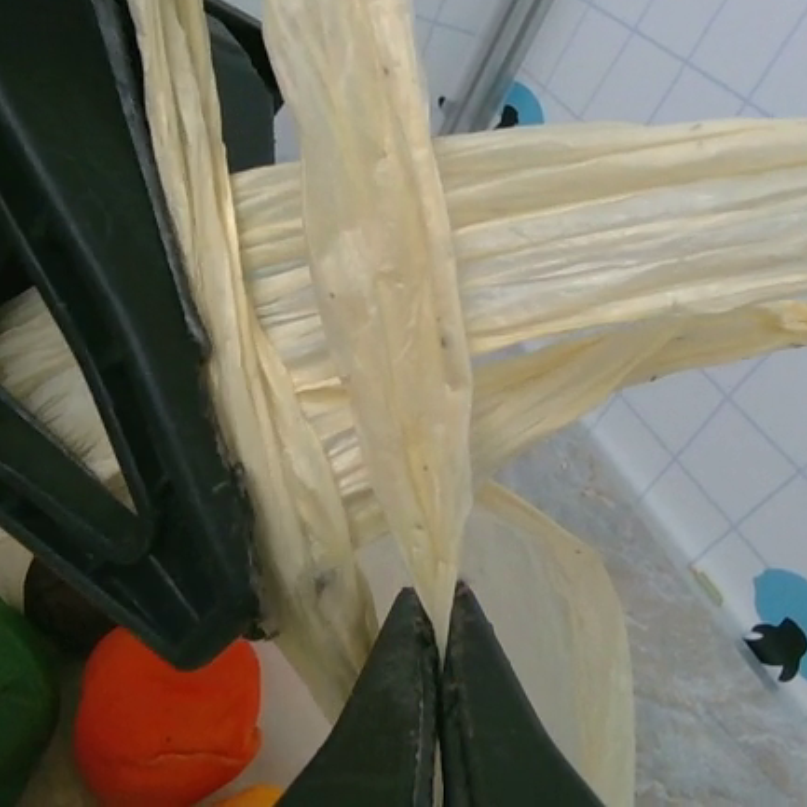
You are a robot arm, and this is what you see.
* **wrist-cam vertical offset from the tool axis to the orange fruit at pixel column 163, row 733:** Down 164 millimeters.
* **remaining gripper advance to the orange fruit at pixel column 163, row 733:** 106 millimeters.
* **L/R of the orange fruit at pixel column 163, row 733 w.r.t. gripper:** Left.
